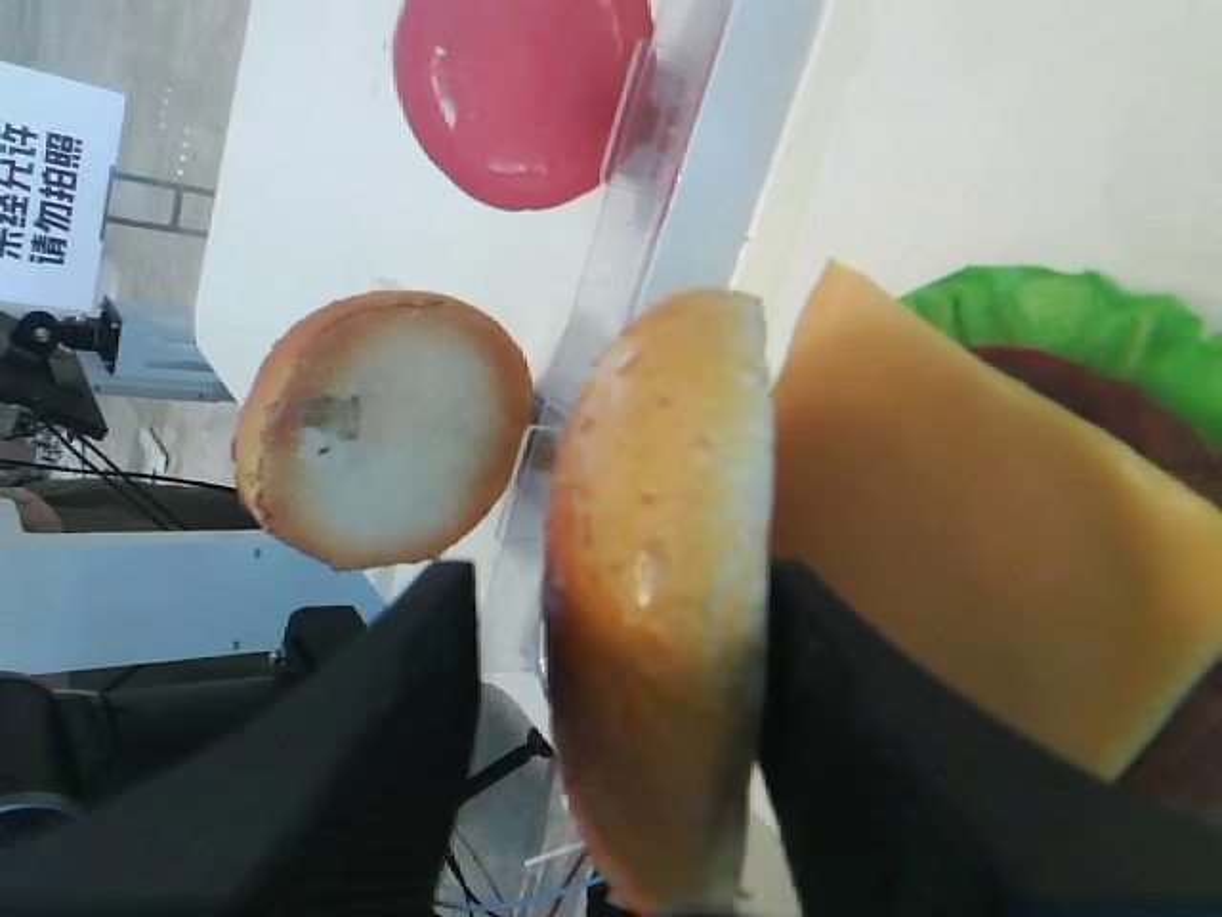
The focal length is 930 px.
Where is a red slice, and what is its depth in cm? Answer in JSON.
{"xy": [510, 85], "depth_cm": 26.2}
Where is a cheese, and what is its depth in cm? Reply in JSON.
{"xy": [1016, 549], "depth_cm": 14.7}
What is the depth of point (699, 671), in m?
0.10
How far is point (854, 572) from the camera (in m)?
0.17
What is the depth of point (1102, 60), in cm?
19.0
